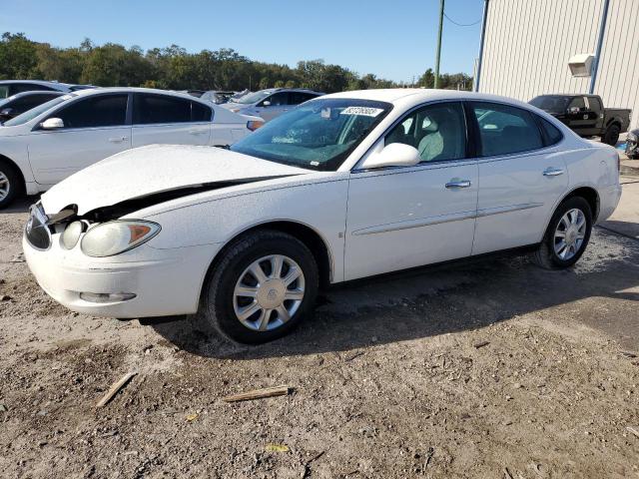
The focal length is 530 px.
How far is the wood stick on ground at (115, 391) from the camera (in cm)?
285.2
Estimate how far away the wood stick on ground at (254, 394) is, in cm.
284.0
